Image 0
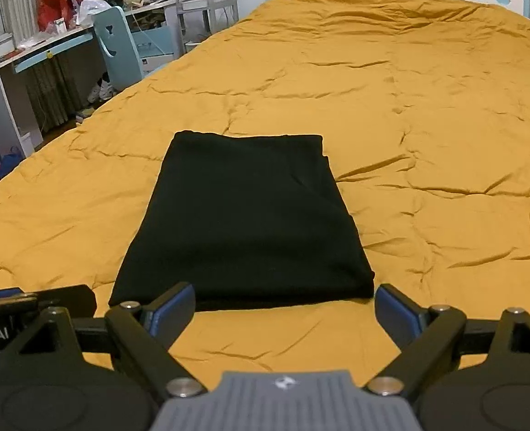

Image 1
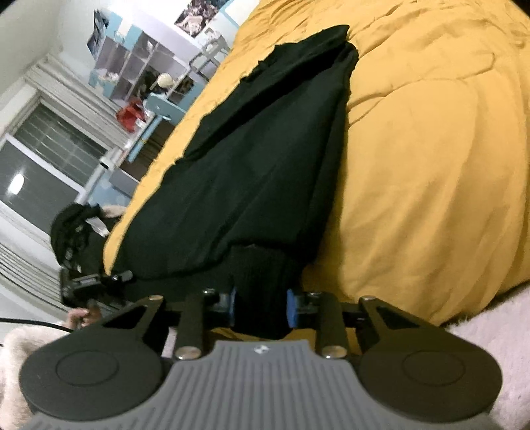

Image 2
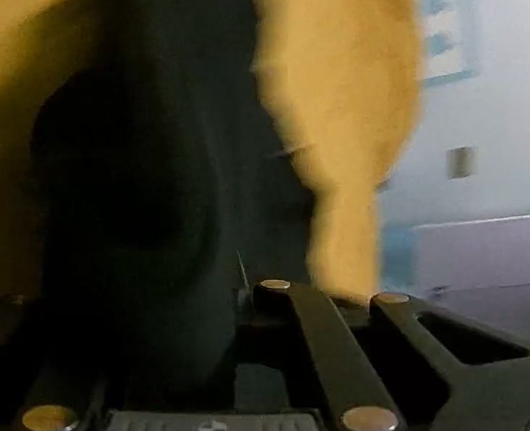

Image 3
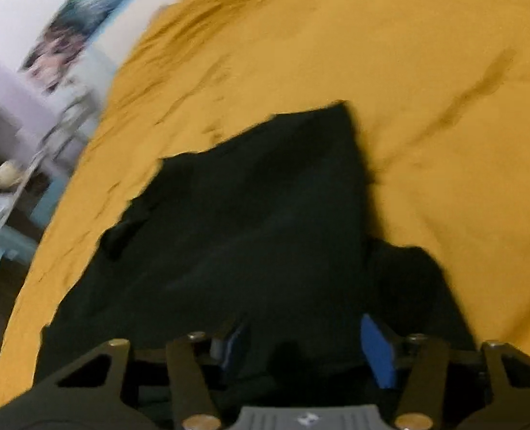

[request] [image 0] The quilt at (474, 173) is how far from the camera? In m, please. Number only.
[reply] 0.456
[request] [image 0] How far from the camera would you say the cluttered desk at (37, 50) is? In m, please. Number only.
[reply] 1.669
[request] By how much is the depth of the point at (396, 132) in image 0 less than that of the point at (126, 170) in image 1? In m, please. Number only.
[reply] 1.702
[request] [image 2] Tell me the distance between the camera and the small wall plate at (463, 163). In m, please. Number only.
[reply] 2.377
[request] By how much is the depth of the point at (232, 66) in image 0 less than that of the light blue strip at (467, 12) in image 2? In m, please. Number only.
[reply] 0.900
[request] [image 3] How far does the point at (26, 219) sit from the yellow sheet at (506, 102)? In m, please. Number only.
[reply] 2.384
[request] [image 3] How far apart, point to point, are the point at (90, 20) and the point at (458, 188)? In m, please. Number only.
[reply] 2.046
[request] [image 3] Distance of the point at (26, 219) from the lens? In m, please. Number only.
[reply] 1.898
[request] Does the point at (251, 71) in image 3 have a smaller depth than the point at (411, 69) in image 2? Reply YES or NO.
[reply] YES
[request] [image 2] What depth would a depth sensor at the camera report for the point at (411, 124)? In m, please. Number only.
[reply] 1.936
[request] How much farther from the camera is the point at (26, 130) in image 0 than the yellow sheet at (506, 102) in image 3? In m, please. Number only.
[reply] 1.968
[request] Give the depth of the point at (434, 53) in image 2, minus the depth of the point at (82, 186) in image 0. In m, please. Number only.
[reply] 1.542
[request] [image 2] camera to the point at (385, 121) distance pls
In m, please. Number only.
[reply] 1.710
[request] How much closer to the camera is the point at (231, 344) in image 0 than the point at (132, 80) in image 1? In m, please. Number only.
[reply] 2.022
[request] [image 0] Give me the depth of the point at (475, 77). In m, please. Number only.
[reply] 0.877
